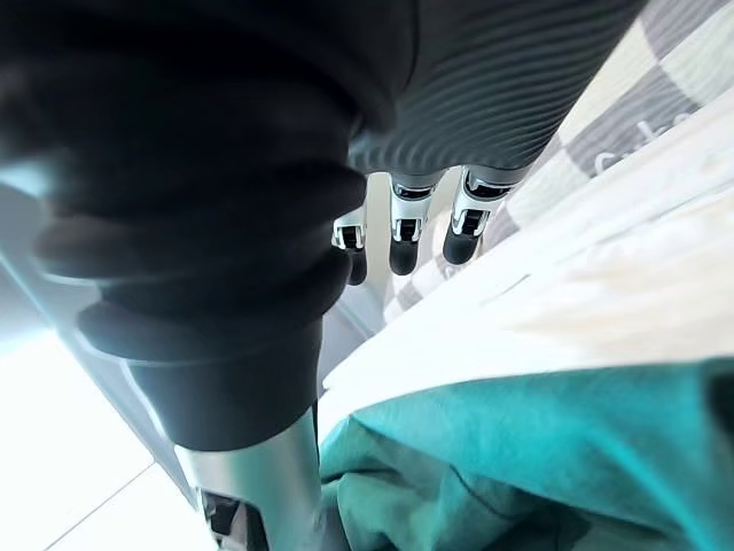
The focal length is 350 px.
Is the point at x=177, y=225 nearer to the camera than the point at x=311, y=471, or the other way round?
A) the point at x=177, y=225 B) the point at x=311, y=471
A
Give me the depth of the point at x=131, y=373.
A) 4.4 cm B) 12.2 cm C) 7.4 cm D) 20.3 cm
C
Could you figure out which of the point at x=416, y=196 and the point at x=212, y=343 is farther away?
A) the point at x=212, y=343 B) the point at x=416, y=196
B
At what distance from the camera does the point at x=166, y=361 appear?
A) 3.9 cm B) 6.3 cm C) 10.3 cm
B
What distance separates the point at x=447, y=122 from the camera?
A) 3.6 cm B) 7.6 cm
B
